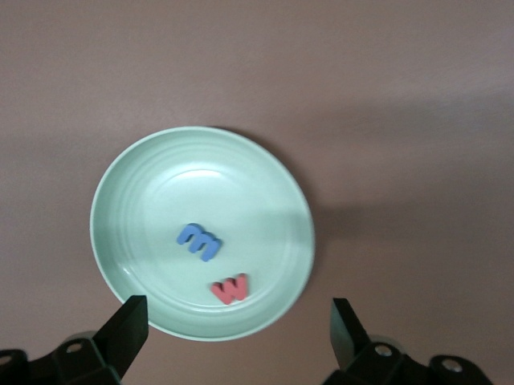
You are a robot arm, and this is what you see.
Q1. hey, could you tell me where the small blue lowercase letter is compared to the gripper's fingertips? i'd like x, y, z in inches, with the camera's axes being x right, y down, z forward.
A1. (-1.8, -0.8, 4.9)

